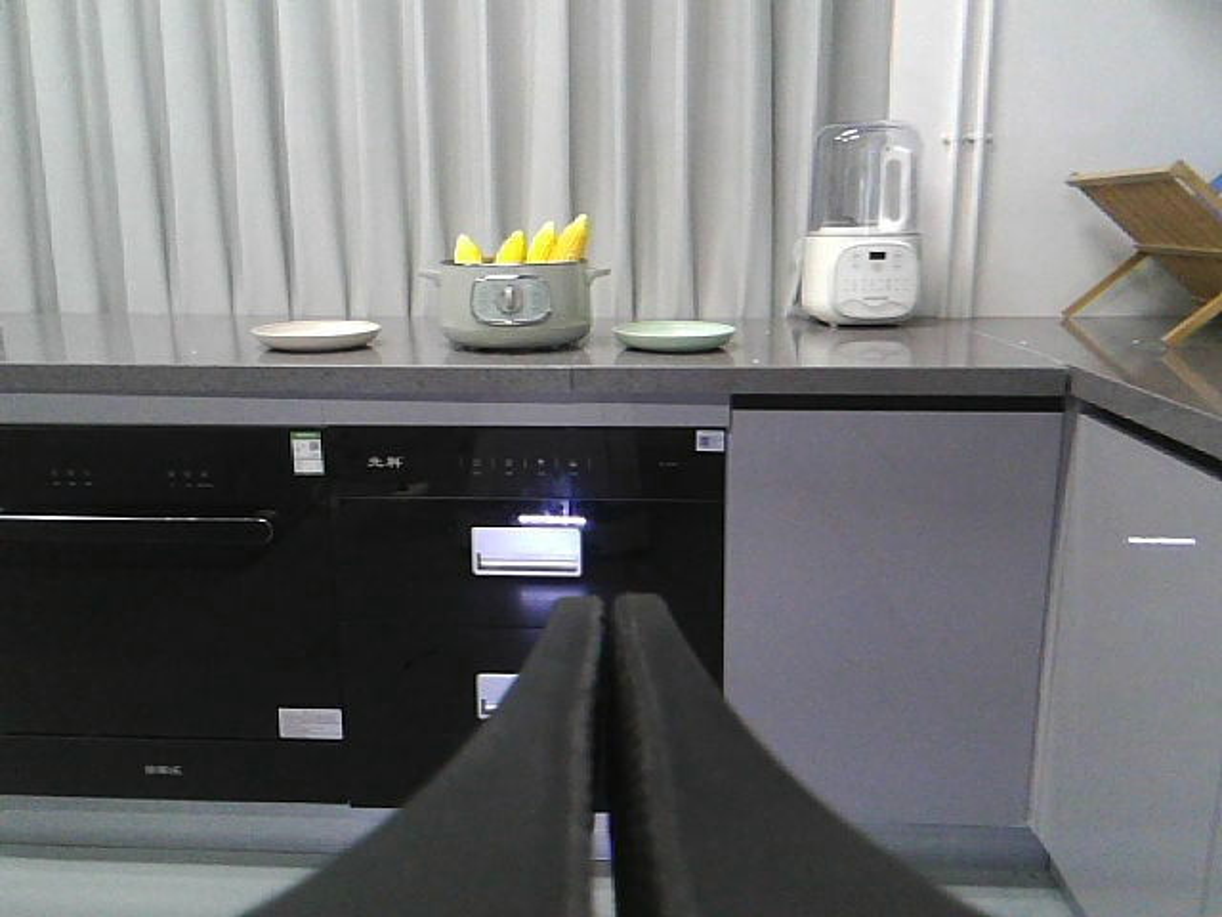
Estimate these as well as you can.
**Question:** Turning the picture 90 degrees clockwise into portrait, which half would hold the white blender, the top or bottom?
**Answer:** bottom

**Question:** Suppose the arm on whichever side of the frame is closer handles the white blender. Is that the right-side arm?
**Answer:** yes

